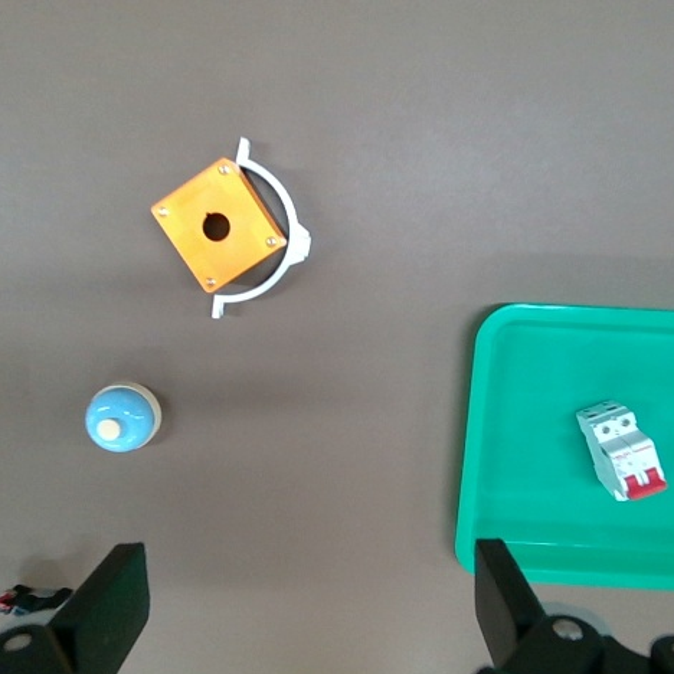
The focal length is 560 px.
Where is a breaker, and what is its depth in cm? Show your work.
Pixel: (622, 450)
Edges: (605, 403), (639, 499)
Size in the image = sqrt((639 - 605)^2 + (499 - 403)^2) = 102 px
Physical size ≈ 8.6 cm
Depth = focal length * physical size / size in the image = 560 * 8.6 / 102 = 47.2 cm
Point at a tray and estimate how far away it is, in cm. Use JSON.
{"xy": [488, 432], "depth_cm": 52.2}
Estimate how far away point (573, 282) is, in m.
0.49
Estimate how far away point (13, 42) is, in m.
0.46
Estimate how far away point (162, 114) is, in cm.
46.8
